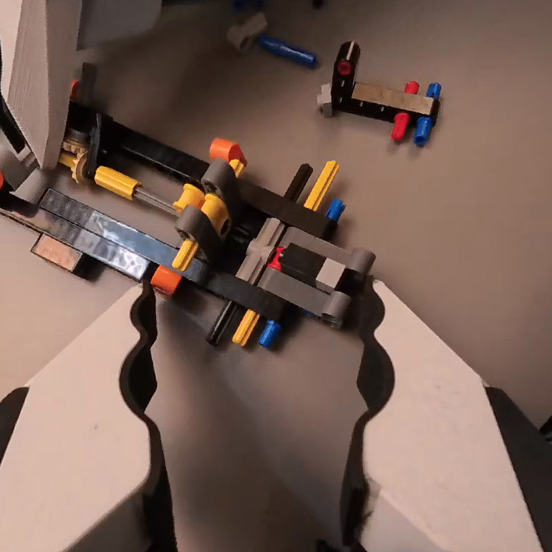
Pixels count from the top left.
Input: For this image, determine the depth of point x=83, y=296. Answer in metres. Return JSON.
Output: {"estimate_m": 0.159}
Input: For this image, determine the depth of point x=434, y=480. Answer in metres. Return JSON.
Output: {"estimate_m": 0.069}
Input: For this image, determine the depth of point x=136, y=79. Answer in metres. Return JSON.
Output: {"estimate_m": 0.192}
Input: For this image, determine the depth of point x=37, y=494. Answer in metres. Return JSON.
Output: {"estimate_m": 0.064}
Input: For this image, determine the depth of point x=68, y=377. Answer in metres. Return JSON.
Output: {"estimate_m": 0.089}
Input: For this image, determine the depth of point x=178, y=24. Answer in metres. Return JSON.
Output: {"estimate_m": 0.201}
